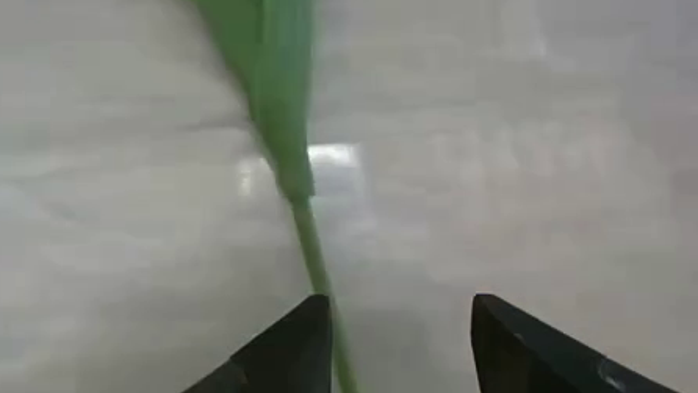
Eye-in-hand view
Range to pixel (27, 237)? The depth is 13.1 cm.
Estimate depth: pixel (512, 254). It's 15.5 cm away.
Pixel (41, 61) vs pixel (504, 71), which is nearer the lens? That's pixel (41, 61).
How far does pixel (636, 129) sit from pixel (27, 237)? 18.5 cm or so.
Between pixel (197, 119) and pixel (636, 129), which is at greater depth? The farther one is pixel (636, 129).
Taking 20 cm as the threshold, is pixel (501, 162) beyond it from the camera? Return a boolean. False
